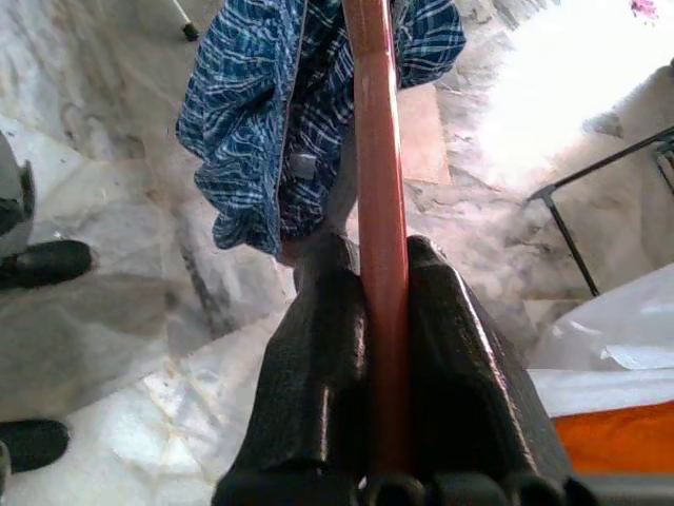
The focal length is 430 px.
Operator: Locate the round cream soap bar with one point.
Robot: This photo doesn't show any round cream soap bar.
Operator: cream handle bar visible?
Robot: No.
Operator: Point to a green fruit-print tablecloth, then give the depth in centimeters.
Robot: The camera can't see the green fruit-print tablecloth from here.
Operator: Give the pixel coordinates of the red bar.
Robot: x=380, y=264
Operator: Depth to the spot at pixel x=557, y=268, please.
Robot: Its depth is about 118.1 centimeters.
